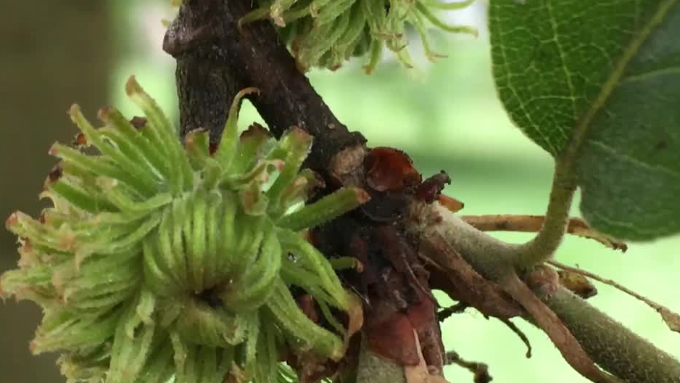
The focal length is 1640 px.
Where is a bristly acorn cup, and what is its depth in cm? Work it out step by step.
Pixel: (180, 262)
Opposite edges: (10, 217), (358, 315)
Size in the image = √((358 − 10)² + (315 − 217)²) = 362 px
Actual size ≈ 2.4 cm
Distance = focal length × actual size / size in the image = 1640 × 2.4 / 362 = 10.9 cm
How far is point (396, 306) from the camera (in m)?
0.110
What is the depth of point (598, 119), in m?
0.106
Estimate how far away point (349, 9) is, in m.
0.120
